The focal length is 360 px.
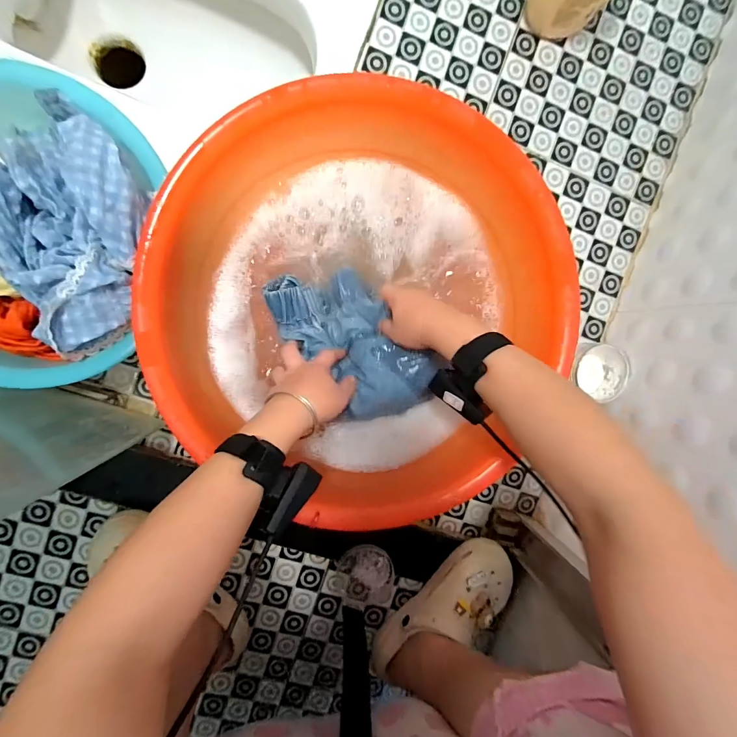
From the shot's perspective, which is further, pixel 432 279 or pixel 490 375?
pixel 432 279

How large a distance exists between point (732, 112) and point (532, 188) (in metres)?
0.325

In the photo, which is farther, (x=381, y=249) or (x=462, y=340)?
(x=381, y=249)

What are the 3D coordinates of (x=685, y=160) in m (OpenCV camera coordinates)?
(0.458, -0.300, 0.527)

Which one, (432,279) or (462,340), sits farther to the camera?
(432,279)

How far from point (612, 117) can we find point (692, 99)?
12.1 cm

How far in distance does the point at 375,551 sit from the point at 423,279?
15.63 inches

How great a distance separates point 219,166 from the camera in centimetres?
37.2

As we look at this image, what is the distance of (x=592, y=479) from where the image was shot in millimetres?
256

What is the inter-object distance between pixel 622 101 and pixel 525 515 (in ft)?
2.088

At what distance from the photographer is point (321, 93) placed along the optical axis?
14.14 inches

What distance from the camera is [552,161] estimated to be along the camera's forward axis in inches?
21.26

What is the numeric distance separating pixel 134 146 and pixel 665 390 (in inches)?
25.90

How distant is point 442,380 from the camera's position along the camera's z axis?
400mm

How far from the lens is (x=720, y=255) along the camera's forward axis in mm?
427

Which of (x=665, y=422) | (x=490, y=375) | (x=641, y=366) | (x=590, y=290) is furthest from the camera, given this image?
(x=590, y=290)

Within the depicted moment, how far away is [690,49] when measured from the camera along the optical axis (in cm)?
53.7

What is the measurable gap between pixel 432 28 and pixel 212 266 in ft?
1.469

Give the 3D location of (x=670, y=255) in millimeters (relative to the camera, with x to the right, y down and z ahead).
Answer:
(410, -153, 495)

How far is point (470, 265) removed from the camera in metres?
0.500

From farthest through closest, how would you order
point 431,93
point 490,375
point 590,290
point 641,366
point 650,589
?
point 590,290 > point 641,366 > point 431,93 > point 490,375 > point 650,589

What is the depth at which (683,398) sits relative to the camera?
414 millimetres

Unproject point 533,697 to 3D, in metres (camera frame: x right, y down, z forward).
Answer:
(0.124, 0.247, 0.274)
